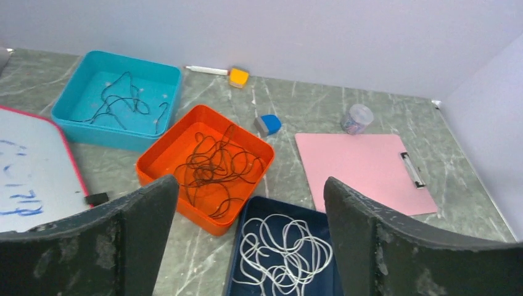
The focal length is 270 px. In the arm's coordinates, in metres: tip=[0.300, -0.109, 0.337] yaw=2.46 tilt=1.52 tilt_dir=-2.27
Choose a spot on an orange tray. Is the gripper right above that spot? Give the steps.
Orange tray: pixel (162, 160)
Spot straight below the gripper: (199, 281)
Offset right in the image: about -0.095 m
Offset up in the image: about 0.197 m
Image right, in the arm's axes = (cos(yaw), sin(yaw)) = (cos(2.46), sin(2.46)) = (-0.777, 0.630)
Image up, in the arm's axes = (-sin(yaw), cos(yaw)) = (-0.630, -0.777)
Move = offset right * image right + offset up * image up = -0.095 * (-0.777, 0.630) + 0.197 * (-0.630, -0.777) = (-0.050, -0.213) m
Goal = tip + move = (0.300, -0.109) + (-0.050, -0.213) = (0.250, -0.322) m
Length of the move = sqrt((-0.050)^2 + (-0.213)^2) = 0.219 m
Lined up (within 0.02 m)? 0.219 >= 0.02, so no
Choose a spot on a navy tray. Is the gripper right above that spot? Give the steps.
Navy tray: pixel (262, 206)
Spot straight below the gripper: (199, 281)
Offset right in the image: about 0.093 m
Offset up in the image: about 0.122 m
Image right, in the arm's axes = (cos(yaw), sin(yaw)) = (cos(2.46), sin(2.46)) = (-0.777, 0.630)
Image up, in the arm's axes = (-sin(yaw), cos(yaw)) = (-0.630, -0.777)
Move = offset right * image right + offset up * image up = 0.093 * (-0.777, 0.630) + 0.122 * (-0.630, -0.777) = (-0.149, -0.036) m
Goal = tip + move = (0.300, -0.109) + (-0.149, -0.036) = (0.151, -0.145) m
Length of the move = sqrt((-0.149)^2 + (-0.036)^2) = 0.153 m
Lined up (within 0.02 m)? 0.153 >= 0.02, so no
